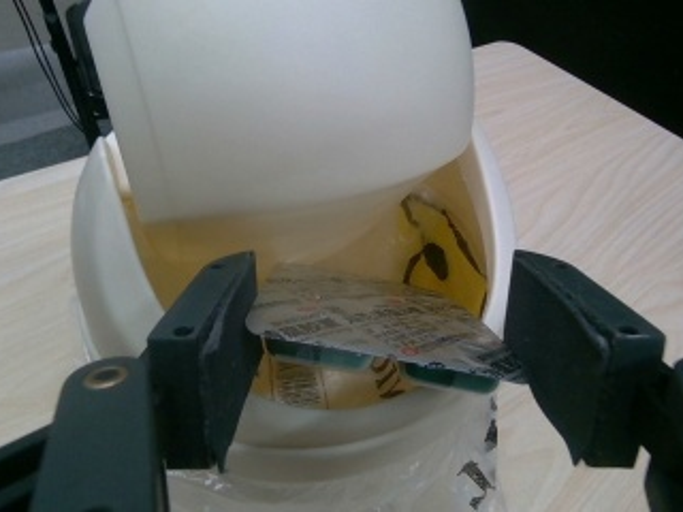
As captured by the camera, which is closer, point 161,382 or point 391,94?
point 161,382

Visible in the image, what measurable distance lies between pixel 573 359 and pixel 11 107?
1.64 m

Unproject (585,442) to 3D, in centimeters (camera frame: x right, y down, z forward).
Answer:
(3.9, 3.0, 7.3)

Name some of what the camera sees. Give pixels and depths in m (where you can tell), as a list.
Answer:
- printed sachet (378,329)
- white container (304,161): 0.100 m

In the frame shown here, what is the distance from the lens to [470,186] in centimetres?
14.2

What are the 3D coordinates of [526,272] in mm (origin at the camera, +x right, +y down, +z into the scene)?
(36, 3, 91)

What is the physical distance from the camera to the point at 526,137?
0.46 metres

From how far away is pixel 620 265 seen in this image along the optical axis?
0.35 metres

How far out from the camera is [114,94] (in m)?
0.09

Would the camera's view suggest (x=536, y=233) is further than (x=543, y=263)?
Yes

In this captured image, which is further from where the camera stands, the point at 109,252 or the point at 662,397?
the point at 109,252

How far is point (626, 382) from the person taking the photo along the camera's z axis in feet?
0.23

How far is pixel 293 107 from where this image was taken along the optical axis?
0.310ft

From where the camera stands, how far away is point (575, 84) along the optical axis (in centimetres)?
53.8

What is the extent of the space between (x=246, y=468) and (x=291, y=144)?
73 mm

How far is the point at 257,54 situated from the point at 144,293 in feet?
0.18

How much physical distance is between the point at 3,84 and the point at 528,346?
160.7 cm

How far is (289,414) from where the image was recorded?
0.10 m
